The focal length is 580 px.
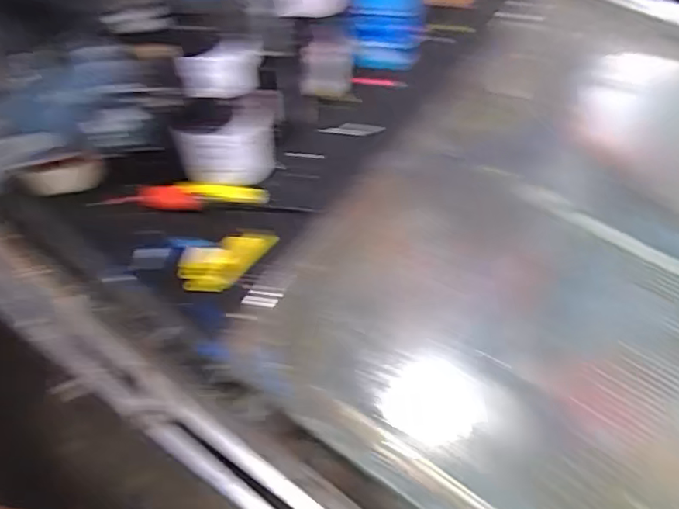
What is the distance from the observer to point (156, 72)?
100.9cm

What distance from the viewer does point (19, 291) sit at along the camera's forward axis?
79.0 centimetres

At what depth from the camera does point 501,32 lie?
1215 millimetres

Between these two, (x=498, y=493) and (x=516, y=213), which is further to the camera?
(x=516, y=213)

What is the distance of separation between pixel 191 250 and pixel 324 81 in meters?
0.394

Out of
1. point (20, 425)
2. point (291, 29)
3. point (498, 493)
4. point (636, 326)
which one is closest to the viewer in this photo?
point (498, 493)

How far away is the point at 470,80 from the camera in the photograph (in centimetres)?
111.8

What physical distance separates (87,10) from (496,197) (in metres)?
1.145

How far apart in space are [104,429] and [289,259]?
0.980 meters

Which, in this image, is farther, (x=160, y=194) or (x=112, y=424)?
(x=112, y=424)

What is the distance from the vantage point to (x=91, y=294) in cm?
81.8

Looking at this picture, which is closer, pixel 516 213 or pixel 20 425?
pixel 516 213

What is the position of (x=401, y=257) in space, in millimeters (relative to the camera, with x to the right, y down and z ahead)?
(94, 5, 877)

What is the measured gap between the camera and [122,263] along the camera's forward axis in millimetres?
853

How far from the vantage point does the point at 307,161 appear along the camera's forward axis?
994 millimetres

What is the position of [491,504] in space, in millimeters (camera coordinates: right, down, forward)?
(181, 298, 687)

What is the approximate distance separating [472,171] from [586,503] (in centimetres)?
53.2

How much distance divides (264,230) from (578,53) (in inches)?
31.56

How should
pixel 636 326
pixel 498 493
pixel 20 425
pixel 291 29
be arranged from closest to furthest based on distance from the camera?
pixel 498 493
pixel 636 326
pixel 291 29
pixel 20 425

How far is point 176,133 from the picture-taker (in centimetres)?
85.6

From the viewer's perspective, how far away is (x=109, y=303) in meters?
0.813

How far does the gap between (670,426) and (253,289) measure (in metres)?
0.586

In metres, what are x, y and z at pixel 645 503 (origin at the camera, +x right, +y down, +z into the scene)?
(0.369, 0.301, 0.696)
